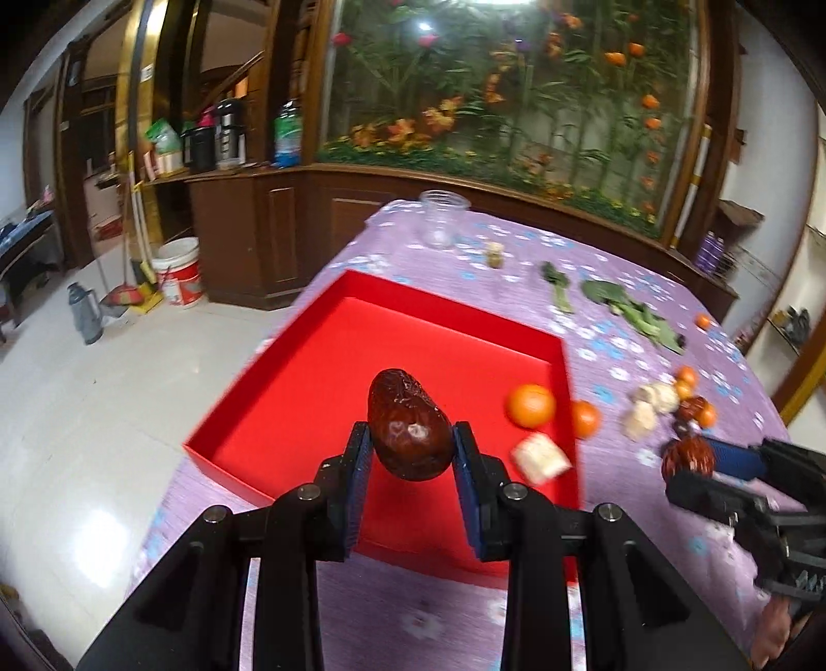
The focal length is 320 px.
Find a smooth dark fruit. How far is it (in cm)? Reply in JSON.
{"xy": [411, 434], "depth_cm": 10.0}
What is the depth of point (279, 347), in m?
0.23
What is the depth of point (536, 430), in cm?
23.9
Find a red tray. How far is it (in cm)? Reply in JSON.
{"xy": [294, 406], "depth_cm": 21.6}
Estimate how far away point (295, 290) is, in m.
1.58
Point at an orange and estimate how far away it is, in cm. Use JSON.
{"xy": [531, 406], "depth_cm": 22.7}
